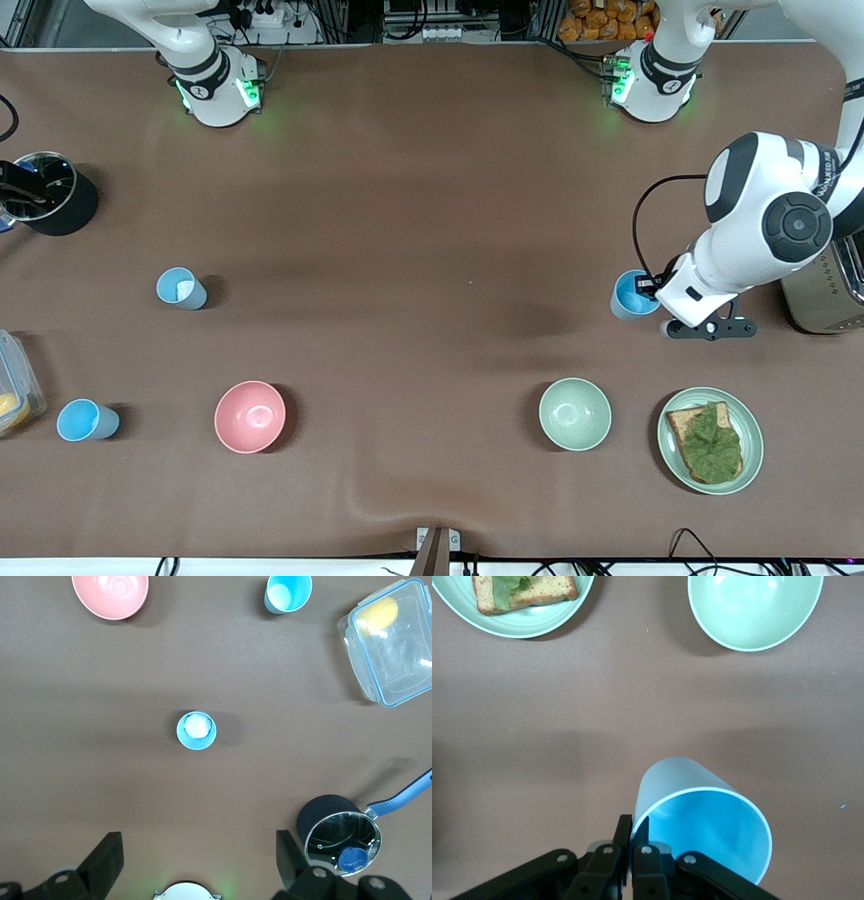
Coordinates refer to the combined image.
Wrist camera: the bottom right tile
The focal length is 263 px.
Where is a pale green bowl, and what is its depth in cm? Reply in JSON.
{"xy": [754, 606], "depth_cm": 30.6}
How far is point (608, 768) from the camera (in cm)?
37.7
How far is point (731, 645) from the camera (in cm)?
28.0
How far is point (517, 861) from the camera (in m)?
0.424
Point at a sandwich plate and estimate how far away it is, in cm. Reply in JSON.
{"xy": [520, 616], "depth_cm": 31.9}
